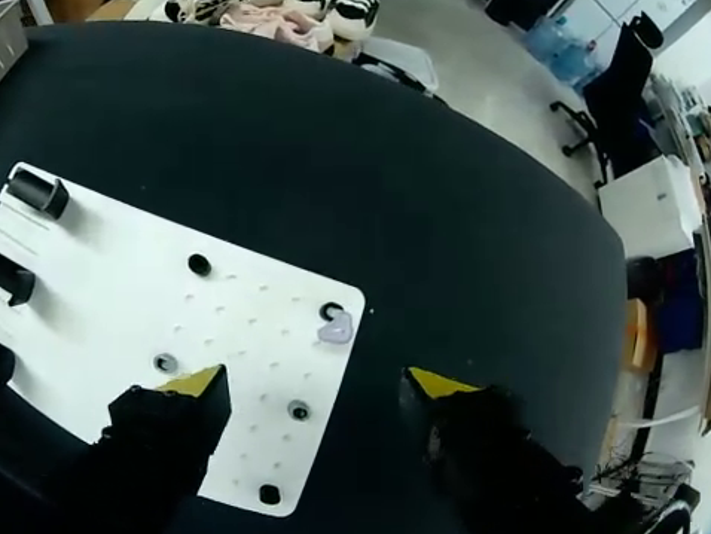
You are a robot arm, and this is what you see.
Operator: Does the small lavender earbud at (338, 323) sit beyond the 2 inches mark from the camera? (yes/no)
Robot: yes
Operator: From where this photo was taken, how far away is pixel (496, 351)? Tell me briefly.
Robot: Close to 8.9 inches.
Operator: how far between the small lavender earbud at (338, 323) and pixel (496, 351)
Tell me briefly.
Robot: Straight line: 5.8 inches.
